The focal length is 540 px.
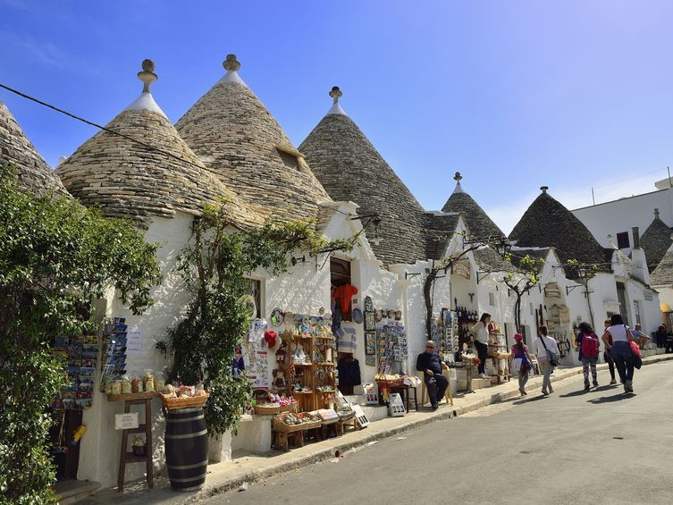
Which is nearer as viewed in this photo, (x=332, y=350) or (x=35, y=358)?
(x=35, y=358)

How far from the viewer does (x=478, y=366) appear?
16.5 m

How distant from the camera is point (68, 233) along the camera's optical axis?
569 cm

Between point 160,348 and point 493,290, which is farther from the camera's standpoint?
point 493,290

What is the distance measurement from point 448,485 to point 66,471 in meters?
4.77

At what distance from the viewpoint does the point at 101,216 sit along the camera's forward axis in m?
7.36

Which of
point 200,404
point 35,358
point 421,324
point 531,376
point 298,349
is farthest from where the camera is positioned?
point 531,376

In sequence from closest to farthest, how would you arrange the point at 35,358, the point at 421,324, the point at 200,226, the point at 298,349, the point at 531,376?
the point at 35,358, the point at 200,226, the point at 298,349, the point at 421,324, the point at 531,376

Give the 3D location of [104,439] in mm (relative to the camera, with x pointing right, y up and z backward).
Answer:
(-2966, -2383, -6758)

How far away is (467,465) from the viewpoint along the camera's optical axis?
23.1 ft

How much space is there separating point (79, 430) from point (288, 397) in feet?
12.8

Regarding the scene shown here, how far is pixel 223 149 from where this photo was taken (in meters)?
12.3

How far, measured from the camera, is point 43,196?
5.98 metres

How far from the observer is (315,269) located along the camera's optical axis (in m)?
11.2

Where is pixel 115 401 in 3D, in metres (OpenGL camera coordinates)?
(-2.90, -1.96, -6.97)

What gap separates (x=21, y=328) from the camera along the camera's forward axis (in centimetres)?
561

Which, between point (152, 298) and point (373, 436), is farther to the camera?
point (373, 436)

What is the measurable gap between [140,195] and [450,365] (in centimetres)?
1035

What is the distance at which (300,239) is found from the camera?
10141mm

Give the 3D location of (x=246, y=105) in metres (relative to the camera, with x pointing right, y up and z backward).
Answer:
(-2.34, 3.80, -13.84)

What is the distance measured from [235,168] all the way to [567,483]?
8.82m

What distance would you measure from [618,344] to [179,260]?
994cm

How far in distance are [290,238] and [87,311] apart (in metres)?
3.98
